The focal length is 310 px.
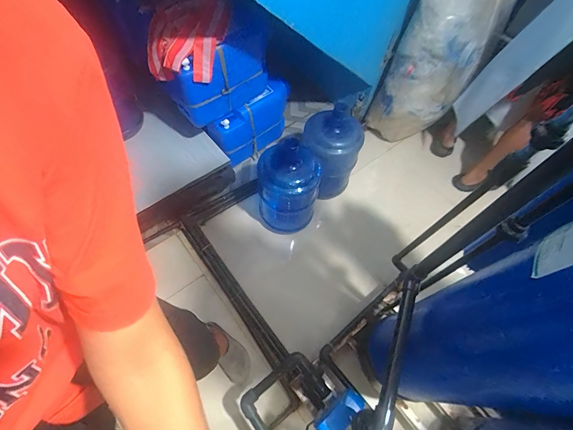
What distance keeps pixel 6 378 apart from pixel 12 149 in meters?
0.192

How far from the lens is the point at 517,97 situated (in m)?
1.232

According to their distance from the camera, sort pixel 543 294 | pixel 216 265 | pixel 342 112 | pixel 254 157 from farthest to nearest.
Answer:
pixel 254 157 → pixel 216 265 → pixel 342 112 → pixel 543 294

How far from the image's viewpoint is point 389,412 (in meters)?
0.640

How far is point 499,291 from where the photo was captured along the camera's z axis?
1.828 feet

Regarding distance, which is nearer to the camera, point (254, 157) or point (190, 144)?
point (190, 144)

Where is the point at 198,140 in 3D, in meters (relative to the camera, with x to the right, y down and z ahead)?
(-0.410, -0.348, 1.454)

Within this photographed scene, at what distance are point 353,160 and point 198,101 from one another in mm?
674

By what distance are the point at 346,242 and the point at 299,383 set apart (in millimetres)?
637

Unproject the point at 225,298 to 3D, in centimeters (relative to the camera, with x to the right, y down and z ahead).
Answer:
(-25.9, 35.3, 131.4)

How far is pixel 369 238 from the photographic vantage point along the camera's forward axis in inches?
55.00

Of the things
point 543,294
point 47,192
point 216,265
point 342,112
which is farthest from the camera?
point 216,265

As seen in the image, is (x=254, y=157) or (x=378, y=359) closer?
(x=378, y=359)

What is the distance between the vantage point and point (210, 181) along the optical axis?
1462 millimetres

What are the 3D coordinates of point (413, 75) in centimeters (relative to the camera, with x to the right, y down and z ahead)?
(54.9, -60.4, 134.9)

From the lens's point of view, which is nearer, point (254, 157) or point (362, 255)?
point (362, 255)

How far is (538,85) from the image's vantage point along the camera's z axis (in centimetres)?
110.1

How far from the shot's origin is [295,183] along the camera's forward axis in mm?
1200

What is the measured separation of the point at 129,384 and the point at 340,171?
1.223 meters

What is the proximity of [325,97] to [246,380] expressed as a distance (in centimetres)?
124.0

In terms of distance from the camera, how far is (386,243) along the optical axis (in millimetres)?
1351

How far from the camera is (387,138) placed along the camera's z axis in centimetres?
169.7

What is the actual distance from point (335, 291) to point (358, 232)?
0.286 meters
